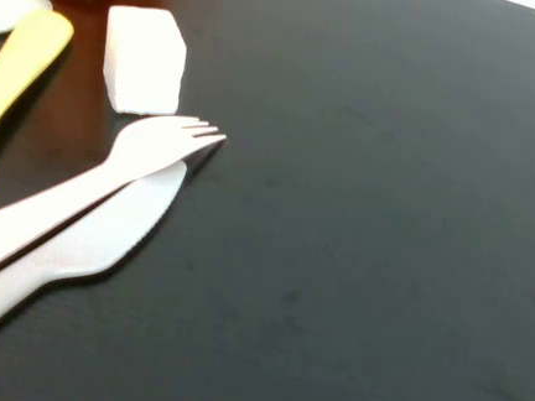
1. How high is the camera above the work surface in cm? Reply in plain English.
It's 20.3 cm up.
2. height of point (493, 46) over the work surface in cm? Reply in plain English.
Its height is 0.0 cm.
